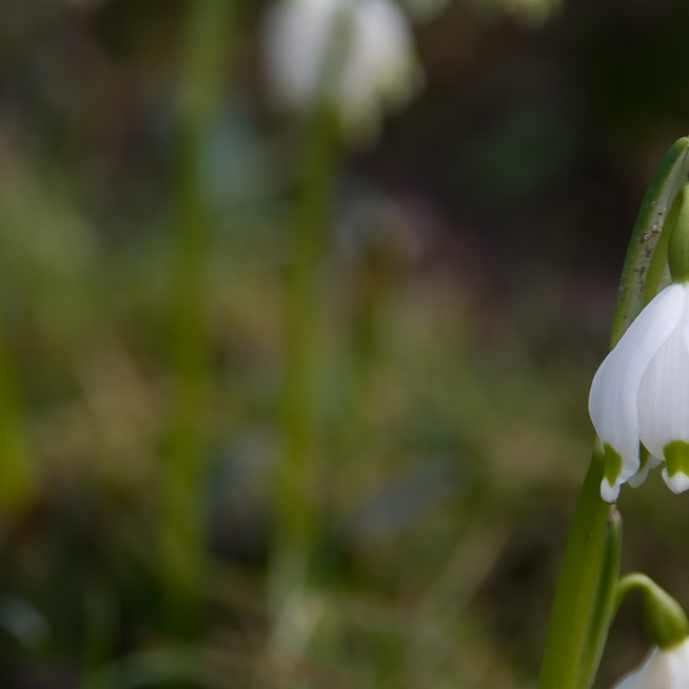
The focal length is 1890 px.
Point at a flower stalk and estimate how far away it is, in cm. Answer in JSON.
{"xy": [300, 368], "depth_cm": 30.6}
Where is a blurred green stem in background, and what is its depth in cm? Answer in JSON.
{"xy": [196, 255], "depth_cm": 29.8}
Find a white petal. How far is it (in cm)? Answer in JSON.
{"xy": [630, 376], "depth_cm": 16.9}
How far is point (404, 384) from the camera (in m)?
0.40
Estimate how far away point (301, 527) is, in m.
0.32
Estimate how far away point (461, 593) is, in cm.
33.3
